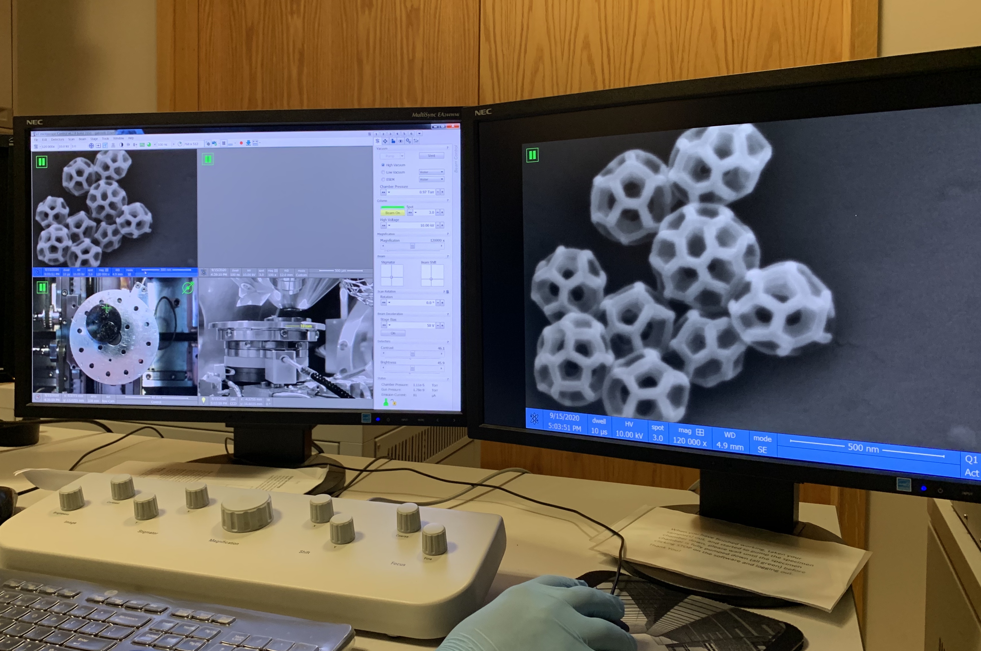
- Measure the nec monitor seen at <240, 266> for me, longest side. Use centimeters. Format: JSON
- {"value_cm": 51.3}
